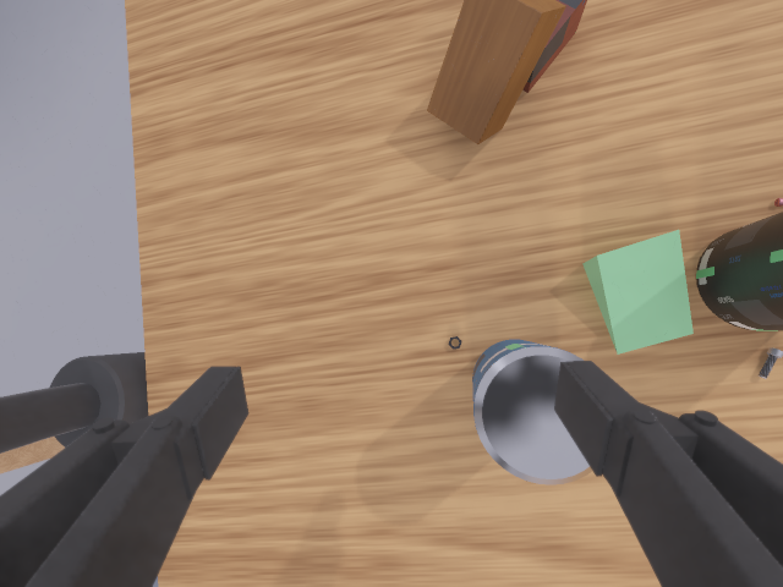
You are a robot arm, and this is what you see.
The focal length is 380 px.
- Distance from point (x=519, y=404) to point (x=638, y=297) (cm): 15.3
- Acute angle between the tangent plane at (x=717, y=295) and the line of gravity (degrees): 0
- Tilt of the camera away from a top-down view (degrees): 13
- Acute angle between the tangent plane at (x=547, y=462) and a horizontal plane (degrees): 0
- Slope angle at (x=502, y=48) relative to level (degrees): 49
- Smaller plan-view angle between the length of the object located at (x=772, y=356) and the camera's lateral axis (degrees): 62
